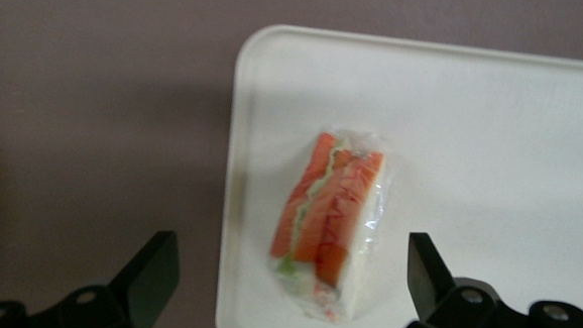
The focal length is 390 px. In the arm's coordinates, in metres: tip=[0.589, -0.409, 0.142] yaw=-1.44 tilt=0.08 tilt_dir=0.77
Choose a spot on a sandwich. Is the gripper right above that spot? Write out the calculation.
Sandwich: pixel (331, 236)
Going straight down, the gripper lands at: (314, 175)
Offset right in the picture ≈ 0.013 m
Offset up in the picture ≈ -0.021 m
Picture right, in the arm's axes = (cos(yaw), sin(yaw)) = (cos(-1.44), sin(-1.44)) = (0.130, -0.991)
Picture up, in the arm's axes = (-sin(yaw), cos(yaw)) = (0.991, 0.130)
Move = offset right × picture right + offset up × picture up = 0.013 × (0.130, -0.991) + (-0.021) × (0.991, 0.130) = (-0.019, -0.016) m
Goal = tip + move = (0.589, -0.409) + (-0.019, -0.016) = (0.570, -0.425) m
Distance to move = √((-0.019)² + (-0.016)²) = 0.025 m
Lined up (within 0.02 m)? 0.025 ≥ 0.02, so no
